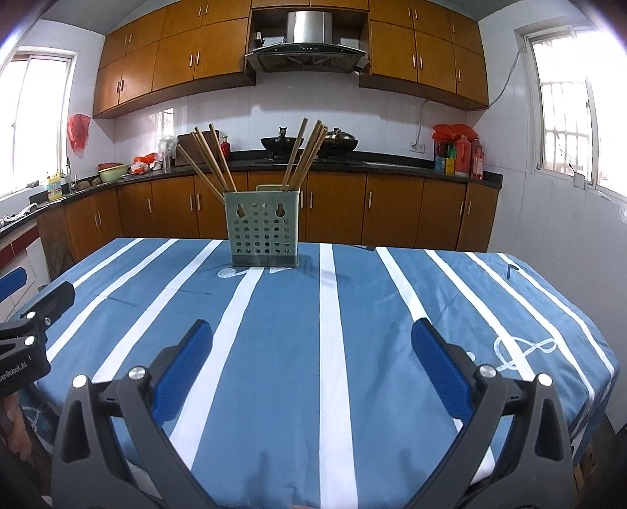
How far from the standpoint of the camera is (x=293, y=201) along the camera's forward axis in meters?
0.390

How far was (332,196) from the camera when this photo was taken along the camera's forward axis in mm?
1477

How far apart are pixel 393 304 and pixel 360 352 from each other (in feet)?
0.372

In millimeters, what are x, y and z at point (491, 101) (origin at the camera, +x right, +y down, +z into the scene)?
(1516, -1307, 1287)

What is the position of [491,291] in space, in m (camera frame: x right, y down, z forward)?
(0.343, 0.070, 0.365)

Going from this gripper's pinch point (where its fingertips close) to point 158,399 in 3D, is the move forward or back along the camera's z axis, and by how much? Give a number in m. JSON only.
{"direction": "back", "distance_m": 0.071}

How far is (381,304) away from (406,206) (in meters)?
1.345

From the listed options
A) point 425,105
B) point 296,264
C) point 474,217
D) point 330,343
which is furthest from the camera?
point 425,105

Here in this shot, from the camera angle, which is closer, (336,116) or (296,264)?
(296,264)

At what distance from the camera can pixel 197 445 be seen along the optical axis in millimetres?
136

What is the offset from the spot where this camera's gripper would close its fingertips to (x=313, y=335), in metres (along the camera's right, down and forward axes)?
(0.000, 0.060, 0.150)

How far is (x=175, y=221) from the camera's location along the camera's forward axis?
1.499 metres

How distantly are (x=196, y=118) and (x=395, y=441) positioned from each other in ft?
7.681

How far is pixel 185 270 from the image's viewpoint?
1.345 feet

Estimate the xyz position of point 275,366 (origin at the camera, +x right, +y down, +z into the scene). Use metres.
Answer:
(-0.039, 0.117, 0.232)

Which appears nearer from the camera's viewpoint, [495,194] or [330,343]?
[330,343]

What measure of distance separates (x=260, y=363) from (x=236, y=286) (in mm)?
167

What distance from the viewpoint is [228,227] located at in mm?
408

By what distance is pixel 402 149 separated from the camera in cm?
185.9

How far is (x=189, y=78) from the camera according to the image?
1254mm

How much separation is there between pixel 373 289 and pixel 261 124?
6.130ft

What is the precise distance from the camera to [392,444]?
148mm

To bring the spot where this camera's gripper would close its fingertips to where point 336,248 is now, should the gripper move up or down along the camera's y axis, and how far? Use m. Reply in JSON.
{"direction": "up", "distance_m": 0.053}

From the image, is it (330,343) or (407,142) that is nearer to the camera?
(330,343)

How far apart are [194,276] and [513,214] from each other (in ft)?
6.444

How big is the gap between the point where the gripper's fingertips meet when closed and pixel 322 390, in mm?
121

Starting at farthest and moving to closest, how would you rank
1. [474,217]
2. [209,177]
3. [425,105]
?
[425,105]
[474,217]
[209,177]
